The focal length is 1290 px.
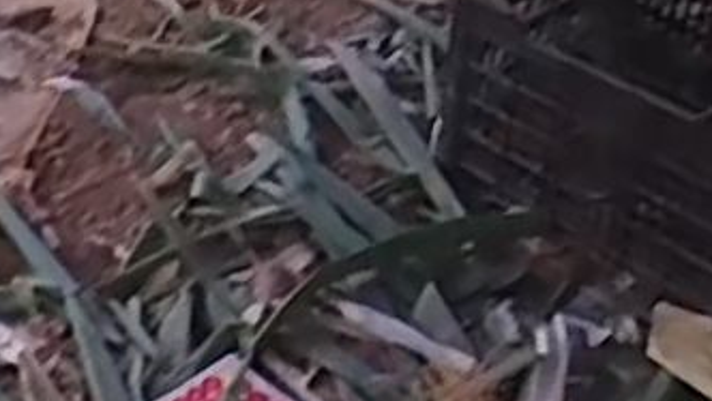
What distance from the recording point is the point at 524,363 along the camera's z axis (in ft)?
4.437

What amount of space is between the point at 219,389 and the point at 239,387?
0.069ft

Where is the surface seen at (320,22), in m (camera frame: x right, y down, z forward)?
(-0.056, -0.278, 2.011)

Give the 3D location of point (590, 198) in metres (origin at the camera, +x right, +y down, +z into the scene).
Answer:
(0.271, -0.003, 1.510)

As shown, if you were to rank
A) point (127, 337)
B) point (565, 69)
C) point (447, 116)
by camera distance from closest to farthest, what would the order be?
1. point (127, 337)
2. point (565, 69)
3. point (447, 116)

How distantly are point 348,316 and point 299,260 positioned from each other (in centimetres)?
10.0

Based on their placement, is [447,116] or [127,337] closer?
[127,337]

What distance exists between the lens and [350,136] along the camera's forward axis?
66.66 inches

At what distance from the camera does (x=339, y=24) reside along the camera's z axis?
2.000m

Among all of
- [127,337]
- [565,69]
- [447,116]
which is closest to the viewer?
[127,337]

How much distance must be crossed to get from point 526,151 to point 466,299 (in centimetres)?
19.5

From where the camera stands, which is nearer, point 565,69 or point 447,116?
point 565,69

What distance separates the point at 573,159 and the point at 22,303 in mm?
642

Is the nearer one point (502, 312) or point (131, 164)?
point (502, 312)

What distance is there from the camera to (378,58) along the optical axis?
1.876 m

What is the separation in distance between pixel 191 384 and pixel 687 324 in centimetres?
52.1

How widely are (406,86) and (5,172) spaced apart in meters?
0.570

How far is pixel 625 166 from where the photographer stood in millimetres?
1461

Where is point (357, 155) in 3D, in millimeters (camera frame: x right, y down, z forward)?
(1, -58, 1659)

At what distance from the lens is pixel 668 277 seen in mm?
1475

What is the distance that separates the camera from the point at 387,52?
6.287 ft

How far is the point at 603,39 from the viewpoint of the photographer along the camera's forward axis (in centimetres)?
163.8

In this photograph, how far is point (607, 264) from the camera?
1.524 meters
